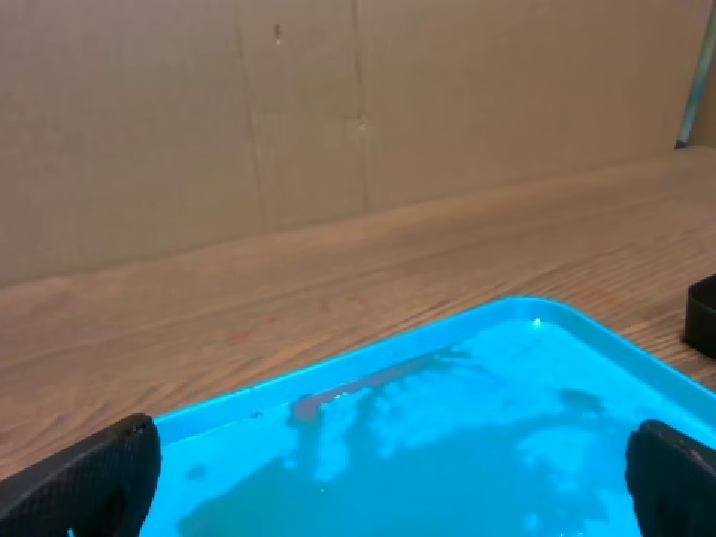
- Less than 0.2 m from the camera: is that where the surface at <20, 151> is? Yes or no?
- no
- which one is more distant the surface at <223, 240> or the surface at <8, 197>
- The surface at <223, 240> sits farther back.
- Depth check: is the surface at <305, 315> in front of the surface at <148, 285> from the camera's point of view? Yes or no?
- yes
